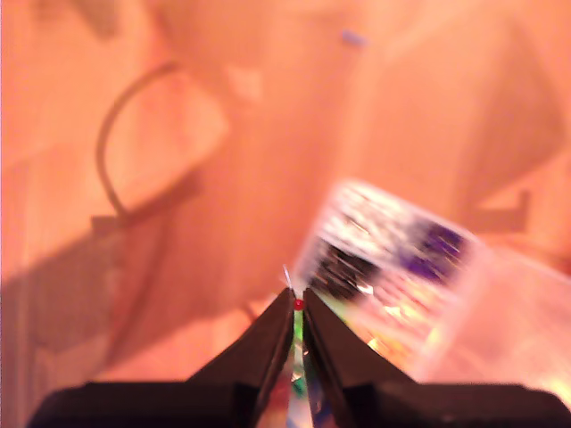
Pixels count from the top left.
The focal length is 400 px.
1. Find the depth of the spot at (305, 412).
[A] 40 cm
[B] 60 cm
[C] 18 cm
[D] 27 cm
C
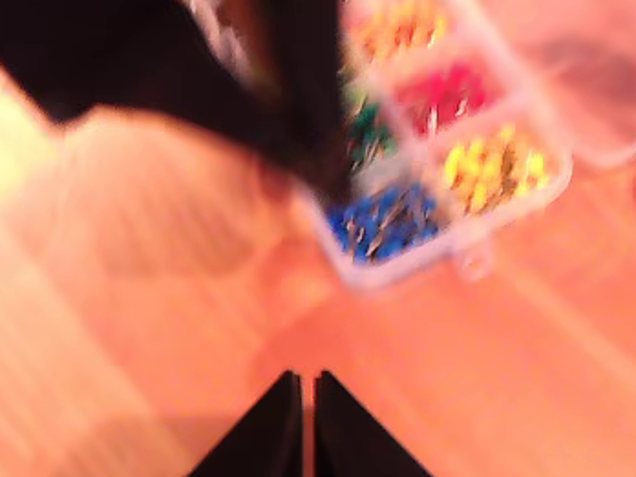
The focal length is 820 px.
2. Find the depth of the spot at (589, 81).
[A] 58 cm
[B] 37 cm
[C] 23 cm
C
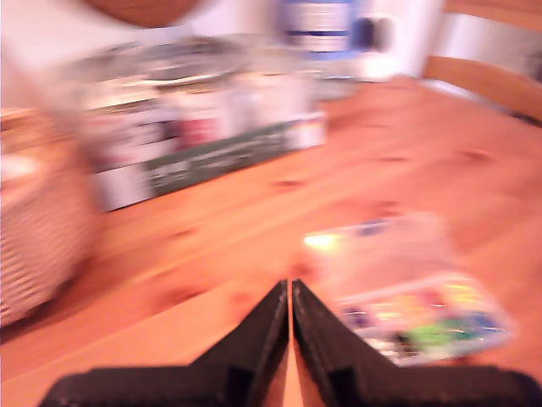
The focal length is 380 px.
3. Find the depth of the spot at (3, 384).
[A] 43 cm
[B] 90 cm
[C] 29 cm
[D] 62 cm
C
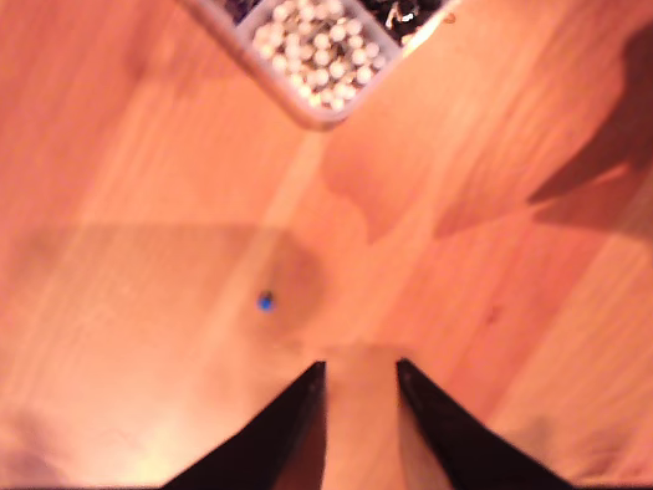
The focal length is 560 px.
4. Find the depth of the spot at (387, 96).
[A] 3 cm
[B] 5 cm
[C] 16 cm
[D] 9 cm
C
